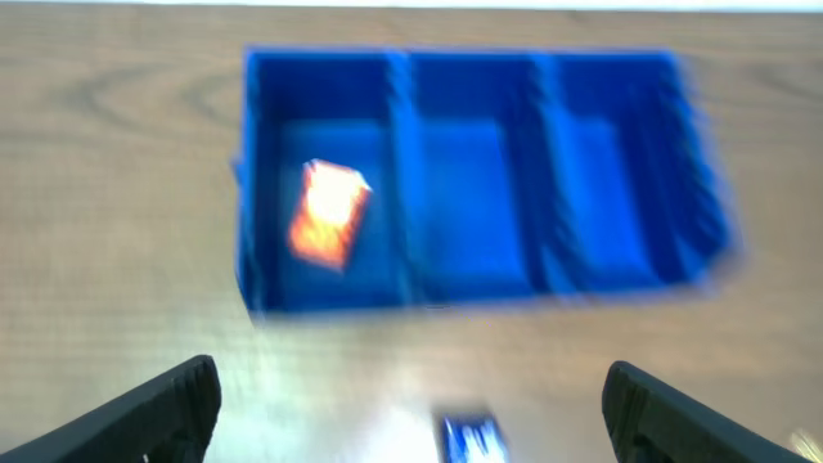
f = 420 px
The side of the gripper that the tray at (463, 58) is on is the right.
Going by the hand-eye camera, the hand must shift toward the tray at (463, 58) up.
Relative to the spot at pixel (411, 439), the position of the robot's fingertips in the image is higher.
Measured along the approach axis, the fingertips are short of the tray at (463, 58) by 241 mm.
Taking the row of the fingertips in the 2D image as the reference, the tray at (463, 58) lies above it.
